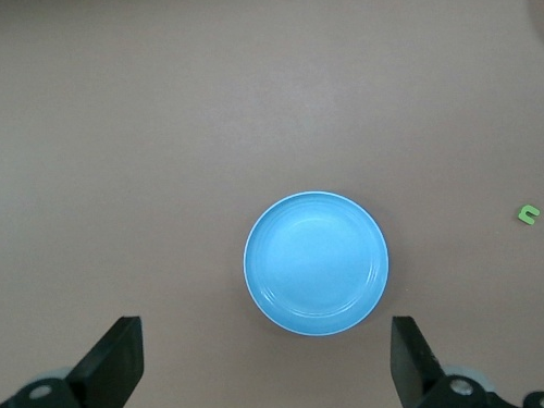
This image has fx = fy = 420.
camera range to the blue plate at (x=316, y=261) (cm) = 59
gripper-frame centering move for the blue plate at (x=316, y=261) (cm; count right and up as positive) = (4, -11)
